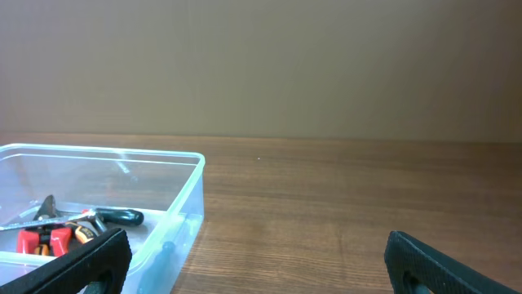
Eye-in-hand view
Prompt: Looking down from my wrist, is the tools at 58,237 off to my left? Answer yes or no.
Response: Yes

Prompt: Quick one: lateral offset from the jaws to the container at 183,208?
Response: 7.8 cm to the left

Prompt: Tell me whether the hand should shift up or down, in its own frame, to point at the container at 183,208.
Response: Down

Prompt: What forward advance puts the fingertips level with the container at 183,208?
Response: Approximately 14.9 cm

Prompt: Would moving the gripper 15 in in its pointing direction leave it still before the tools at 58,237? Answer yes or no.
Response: No

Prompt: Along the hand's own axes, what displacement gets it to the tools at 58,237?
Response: 23.6 cm to the left, 15.4 cm down, 16.2 cm forward

